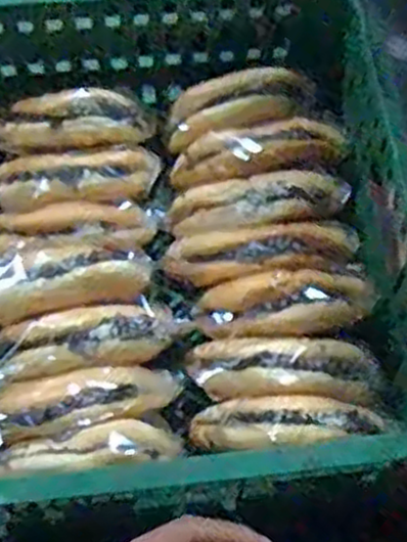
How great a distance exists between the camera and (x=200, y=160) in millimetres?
679

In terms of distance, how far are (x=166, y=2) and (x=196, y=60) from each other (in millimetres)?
62

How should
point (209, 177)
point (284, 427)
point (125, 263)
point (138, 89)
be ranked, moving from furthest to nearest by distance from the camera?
1. point (138, 89)
2. point (209, 177)
3. point (125, 263)
4. point (284, 427)

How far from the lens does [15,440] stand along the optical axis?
0.551m

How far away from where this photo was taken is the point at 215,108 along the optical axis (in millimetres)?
700

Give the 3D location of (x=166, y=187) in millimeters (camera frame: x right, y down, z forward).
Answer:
(-33, -74, 707)

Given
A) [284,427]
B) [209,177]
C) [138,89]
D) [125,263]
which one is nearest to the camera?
[284,427]

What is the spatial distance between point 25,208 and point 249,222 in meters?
0.183

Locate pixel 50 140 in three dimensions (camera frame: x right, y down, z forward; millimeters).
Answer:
(-130, -110, 676)

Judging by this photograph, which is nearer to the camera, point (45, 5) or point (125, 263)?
point (125, 263)

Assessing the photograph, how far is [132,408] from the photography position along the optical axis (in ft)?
1.808

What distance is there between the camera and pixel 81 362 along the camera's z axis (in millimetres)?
574

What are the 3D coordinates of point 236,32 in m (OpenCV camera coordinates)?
(0.030, -0.213, 0.709)

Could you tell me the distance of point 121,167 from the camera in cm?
67.3

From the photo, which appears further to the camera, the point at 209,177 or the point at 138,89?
the point at 138,89

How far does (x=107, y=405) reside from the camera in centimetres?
55.2

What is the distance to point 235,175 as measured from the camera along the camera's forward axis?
66.2 centimetres

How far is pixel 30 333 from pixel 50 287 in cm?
4.3

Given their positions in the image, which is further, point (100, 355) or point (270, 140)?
point (270, 140)

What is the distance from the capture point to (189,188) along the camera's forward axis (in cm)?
67.5

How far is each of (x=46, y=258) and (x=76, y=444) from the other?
0.494 ft

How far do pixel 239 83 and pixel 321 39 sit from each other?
0.419 ft
